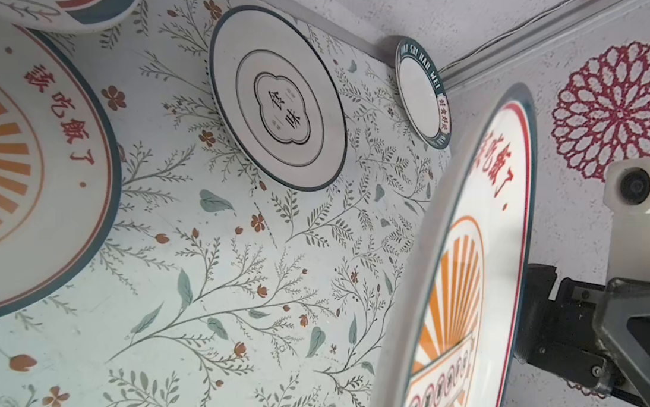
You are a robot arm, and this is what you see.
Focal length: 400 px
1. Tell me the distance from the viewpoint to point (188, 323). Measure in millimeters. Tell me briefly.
I'd say 311mm.
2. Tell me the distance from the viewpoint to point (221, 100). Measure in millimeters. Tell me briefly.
I'd say 381mm.
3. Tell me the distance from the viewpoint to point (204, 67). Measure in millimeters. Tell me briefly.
I'd say 392mm.
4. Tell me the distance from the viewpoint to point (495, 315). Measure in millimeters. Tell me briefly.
I'd say 185mm.
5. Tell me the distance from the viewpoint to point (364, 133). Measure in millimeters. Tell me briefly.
I'd say 559mm.
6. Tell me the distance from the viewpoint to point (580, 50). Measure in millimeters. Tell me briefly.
I'd say 689mm.
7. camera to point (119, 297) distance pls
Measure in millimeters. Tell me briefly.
Maybe 283mm.
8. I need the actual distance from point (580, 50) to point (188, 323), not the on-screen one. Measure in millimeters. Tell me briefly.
They're about 746mm apart.
